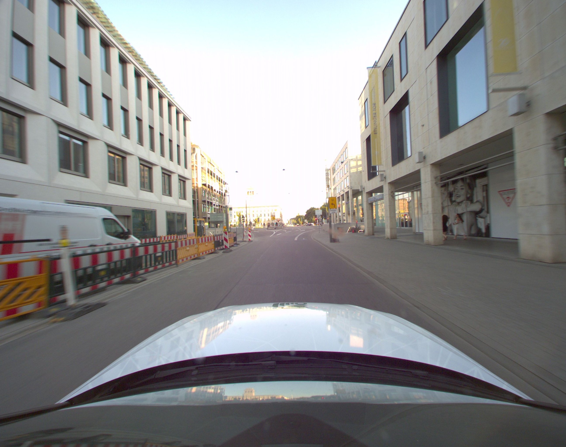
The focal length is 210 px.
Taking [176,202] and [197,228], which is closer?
[176,202]

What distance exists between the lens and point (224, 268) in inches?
299

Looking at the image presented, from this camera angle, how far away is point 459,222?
497 inches

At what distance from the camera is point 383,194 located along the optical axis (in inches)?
672

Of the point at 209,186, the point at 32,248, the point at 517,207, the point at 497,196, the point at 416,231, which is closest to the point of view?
the point at 32,248

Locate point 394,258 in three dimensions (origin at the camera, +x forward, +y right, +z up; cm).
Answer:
(817, 414, -137)

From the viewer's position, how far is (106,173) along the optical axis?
1231cm

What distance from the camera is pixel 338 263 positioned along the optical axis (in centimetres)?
798

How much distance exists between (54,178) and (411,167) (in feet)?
60.2

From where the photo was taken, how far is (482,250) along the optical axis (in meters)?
8.61

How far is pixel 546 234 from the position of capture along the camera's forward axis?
6.12 m

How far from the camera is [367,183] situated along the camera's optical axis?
20.5 meters

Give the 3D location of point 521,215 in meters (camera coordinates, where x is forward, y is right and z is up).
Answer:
(6.77, 7.48, 0.22)

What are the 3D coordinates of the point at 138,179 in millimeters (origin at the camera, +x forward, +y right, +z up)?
(14726, -10345, 2946)

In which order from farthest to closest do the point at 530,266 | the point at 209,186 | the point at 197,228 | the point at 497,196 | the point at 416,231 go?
the point at 209,186 → the point at 197,228 → the point at 416,231 → the point at 497,196 → the point at 530,266

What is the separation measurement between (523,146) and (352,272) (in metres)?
6.66

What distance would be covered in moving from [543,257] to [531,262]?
34cm

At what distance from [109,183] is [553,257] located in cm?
1950

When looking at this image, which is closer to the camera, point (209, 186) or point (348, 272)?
point (348, 272)

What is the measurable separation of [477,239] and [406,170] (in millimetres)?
5466

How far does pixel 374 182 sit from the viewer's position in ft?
61.5

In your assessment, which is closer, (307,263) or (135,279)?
(135,279)

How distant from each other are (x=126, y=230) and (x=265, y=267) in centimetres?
547
